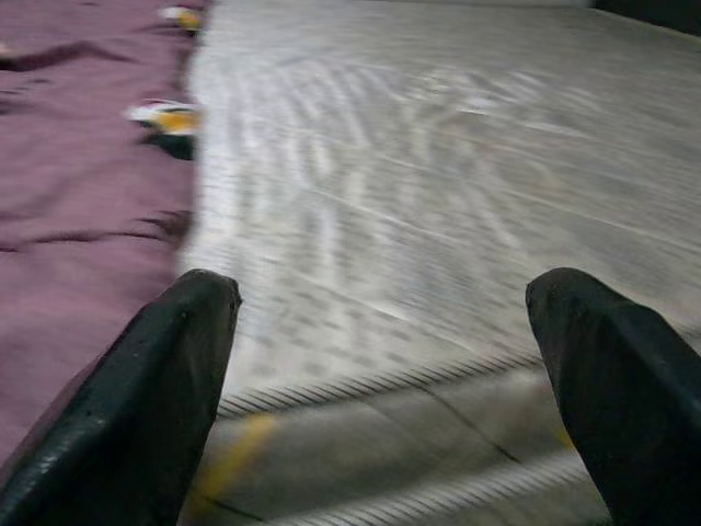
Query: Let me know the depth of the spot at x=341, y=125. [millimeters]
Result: 526 mm
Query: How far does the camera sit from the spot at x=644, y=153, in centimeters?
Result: 51.0 cm
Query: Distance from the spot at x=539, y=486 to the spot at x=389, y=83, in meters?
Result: 0.563 m
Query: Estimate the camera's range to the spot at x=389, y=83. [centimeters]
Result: 66.2 cm
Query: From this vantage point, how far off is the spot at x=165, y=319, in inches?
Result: 2.8 in
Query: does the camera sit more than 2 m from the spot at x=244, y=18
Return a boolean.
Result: false
